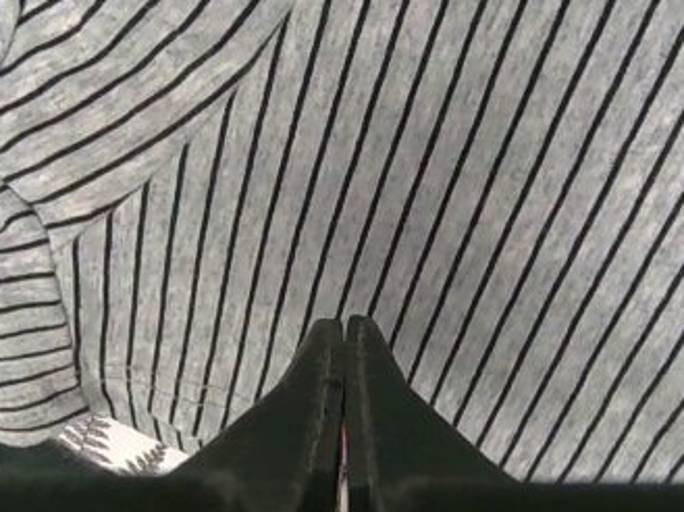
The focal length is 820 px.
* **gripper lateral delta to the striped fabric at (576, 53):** right 4 cm
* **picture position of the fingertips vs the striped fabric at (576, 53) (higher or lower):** lower
